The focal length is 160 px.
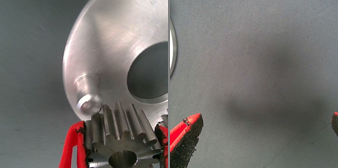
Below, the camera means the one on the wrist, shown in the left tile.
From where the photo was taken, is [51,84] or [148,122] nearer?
[148,122]

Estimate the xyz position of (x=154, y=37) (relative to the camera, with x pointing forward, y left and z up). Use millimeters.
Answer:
(100, -46, 31)

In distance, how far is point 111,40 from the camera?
100 mm

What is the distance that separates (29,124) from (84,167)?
0.264 ft

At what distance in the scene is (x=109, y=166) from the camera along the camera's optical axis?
81mm

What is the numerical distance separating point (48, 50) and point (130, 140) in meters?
0.074

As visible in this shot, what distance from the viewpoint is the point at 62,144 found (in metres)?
0.152

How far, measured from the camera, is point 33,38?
0.102 m

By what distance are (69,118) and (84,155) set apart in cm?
6.3

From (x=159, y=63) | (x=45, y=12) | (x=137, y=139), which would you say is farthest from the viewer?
(x=159, y=63)

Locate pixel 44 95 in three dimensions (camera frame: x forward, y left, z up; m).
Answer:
(0.124, 0.030, -0.009)

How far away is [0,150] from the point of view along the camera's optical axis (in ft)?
0.495

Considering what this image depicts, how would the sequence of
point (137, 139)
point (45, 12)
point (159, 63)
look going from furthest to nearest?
point (159, 63)
point (45, 12)
point (137, 139)

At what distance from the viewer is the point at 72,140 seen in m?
0.081

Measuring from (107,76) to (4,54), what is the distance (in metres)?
0.069

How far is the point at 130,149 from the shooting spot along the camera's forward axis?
0.250 feet

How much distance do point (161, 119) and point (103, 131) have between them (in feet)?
0.254

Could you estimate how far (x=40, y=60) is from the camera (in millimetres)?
109

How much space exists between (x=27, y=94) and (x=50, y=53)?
0.037 meters

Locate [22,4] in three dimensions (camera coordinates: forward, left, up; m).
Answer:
(0.093, 0.034, 0.044)

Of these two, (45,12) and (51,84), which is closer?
(45,12)

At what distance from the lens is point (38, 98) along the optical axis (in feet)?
0.408

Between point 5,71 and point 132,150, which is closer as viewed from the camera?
point 132,150
